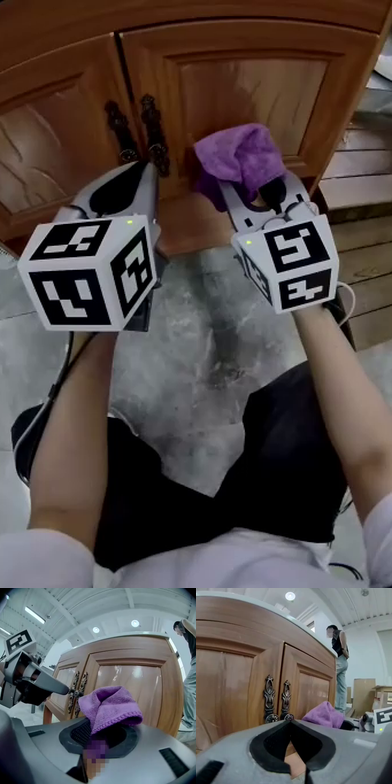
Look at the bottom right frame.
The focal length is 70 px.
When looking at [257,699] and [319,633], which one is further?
[319,633]

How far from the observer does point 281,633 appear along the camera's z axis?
132 mm

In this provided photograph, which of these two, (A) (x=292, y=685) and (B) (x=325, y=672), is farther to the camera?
(B) (x=325, y=672)

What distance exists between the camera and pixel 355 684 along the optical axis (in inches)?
67.35

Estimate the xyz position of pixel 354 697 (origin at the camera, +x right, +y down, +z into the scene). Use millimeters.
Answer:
(1720, 340, 1685)

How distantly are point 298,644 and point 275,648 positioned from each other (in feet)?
0.218

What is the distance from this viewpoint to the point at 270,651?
11.8 centimetres

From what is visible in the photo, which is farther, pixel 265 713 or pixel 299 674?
pixel 299 674

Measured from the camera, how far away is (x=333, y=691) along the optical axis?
0.290 meters

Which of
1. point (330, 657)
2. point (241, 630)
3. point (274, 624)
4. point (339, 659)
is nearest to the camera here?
point (241, 630)

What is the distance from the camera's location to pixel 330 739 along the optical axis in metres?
0.049

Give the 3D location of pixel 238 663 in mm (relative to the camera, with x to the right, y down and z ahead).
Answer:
(-88, -37, 92)

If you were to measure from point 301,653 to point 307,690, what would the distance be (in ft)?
0.320

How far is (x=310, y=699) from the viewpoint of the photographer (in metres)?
0.205

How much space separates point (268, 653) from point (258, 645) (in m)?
0.024

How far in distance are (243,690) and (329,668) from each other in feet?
0.949

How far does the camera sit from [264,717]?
0.368 ft

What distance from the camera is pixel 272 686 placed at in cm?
11.8

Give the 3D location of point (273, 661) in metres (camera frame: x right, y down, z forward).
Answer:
(-0.037, -0.044, 0.123)

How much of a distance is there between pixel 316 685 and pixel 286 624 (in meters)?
0.191

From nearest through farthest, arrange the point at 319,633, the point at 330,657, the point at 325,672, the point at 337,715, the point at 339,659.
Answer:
the point at 337,715, the point at 325,672, the point at 330,657, the point at 339,659, the point at 319,633

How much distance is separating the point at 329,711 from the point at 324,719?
34mm

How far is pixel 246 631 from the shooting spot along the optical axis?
89 mm
